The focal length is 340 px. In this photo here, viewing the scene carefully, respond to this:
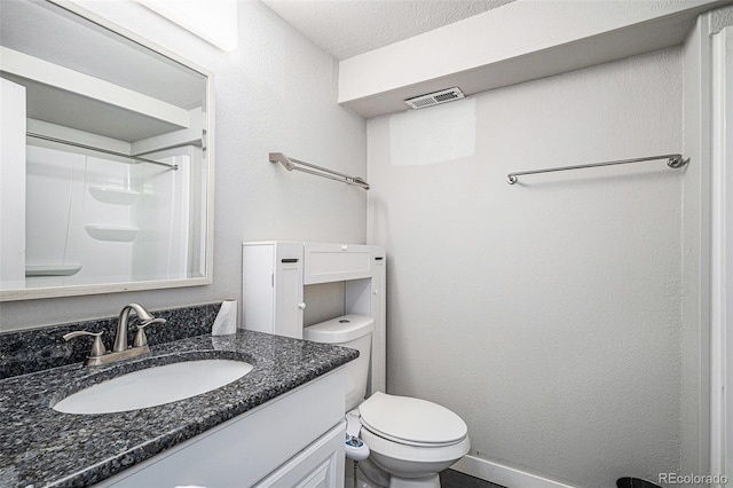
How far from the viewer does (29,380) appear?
0.76 metres

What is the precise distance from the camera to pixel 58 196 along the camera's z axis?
88 centimetres

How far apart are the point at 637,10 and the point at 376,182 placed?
55.1 inches

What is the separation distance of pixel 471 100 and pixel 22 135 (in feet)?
6.00

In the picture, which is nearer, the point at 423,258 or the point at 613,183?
the point at 613,183

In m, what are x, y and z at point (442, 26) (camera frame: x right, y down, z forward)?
(0.37, -1.05, 1.63)

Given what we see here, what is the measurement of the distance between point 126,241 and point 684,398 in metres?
2.13

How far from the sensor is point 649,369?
1.44 metres

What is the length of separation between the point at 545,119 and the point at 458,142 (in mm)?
432

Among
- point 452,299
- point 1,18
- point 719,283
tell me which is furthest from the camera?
point 452,299

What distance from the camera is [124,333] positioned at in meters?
0.94

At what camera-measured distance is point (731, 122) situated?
3.61 feet

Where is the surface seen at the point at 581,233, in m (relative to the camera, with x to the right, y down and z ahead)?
(1.01, -0.05, 1.58)

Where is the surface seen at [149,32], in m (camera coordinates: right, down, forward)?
(-0.70, -0.68, 1.09)

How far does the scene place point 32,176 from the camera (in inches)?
33.3

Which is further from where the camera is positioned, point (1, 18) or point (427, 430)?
point (427, 430)

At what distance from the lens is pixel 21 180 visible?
32.6 inches

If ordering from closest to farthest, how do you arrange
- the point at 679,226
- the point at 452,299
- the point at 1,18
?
the point at 1,18
the point at 679,226
the point at 452,299

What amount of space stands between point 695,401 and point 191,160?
6.66 ft

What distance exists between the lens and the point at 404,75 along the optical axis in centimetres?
172

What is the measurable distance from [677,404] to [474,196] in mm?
1239

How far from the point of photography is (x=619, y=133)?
1512 millimetres

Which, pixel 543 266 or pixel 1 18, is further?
pixel 543 266
